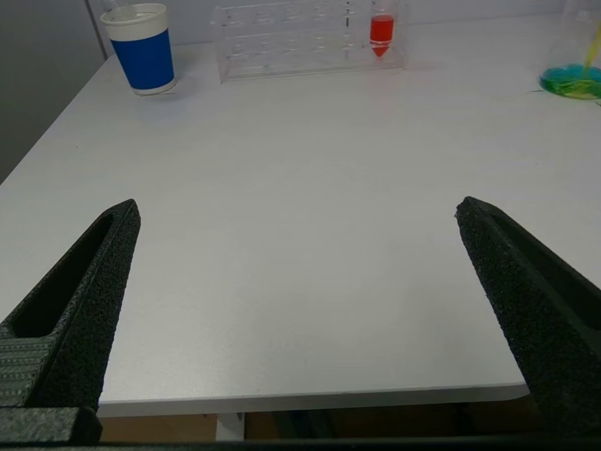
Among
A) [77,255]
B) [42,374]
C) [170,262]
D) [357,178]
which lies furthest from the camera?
[357,178]

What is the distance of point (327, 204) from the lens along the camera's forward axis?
1.085 feet

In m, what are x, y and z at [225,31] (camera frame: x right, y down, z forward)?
(-0.121, -0.311, 0.633)

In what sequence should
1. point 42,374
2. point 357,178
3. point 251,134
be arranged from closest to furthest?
point 42,374
point 357,178
point 251,134

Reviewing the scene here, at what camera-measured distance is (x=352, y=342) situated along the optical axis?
0.785 feet

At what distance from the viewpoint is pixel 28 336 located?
73mm

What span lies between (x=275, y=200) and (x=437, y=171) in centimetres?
14.3

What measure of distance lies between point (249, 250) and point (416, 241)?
121 mm

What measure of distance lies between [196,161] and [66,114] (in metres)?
0.226

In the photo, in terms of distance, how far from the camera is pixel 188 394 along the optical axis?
0.218m

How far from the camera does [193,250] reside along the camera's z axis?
0.983 ft

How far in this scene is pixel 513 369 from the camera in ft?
0.736

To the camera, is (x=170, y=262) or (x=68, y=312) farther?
(x=170, y=262)

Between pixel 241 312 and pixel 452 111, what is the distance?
31.7 cm

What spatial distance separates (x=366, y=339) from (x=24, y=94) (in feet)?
2.876

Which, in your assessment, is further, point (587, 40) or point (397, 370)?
point (587, 40)

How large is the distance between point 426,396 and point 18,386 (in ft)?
0.672

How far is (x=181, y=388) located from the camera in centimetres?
22.2

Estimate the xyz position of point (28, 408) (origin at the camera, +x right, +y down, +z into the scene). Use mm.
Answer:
(-41, 28, 58)

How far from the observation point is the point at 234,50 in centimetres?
56.8

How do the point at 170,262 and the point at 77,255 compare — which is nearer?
the point at 77,255

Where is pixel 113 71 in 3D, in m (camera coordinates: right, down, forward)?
(-0.282, -0.233, 0.586)

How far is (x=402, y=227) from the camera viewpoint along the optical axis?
307 mm
